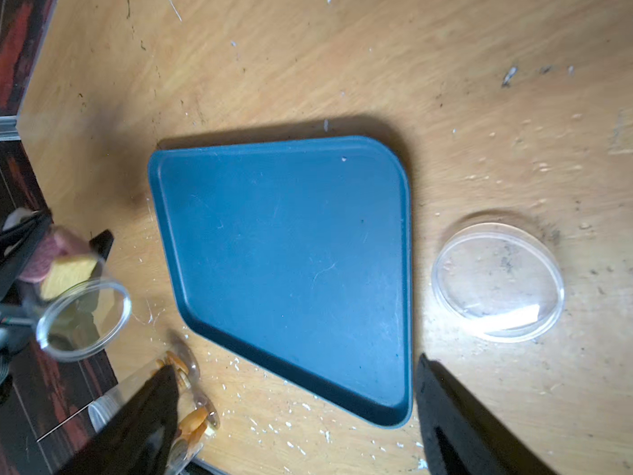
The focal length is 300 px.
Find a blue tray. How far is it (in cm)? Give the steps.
Location: (286, 219)
Endpoints: (276, 142), (293, 381)
Size in the image = sqrt((293 - 276)^2 + (381 - 142)^2) = 240 px
True size ≈ 22.0 cm
Distance = focal length * true size / size in the image = 300 * 22.0 / 240 = 27.5 cm
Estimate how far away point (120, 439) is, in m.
0.069
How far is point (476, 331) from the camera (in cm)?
19.2
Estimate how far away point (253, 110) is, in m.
0.256
